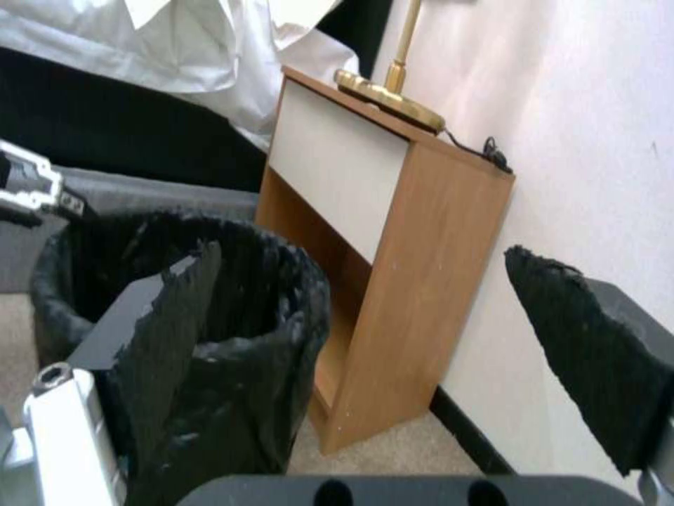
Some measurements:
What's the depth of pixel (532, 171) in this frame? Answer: About 66.2 cm
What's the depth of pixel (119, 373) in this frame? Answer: About 7.1 cm
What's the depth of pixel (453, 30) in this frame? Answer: About 80.0 cm
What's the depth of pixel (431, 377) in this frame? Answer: About 76.0 cm
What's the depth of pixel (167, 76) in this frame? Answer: About 65.2 cm
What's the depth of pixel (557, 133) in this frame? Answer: About 62.8 cm
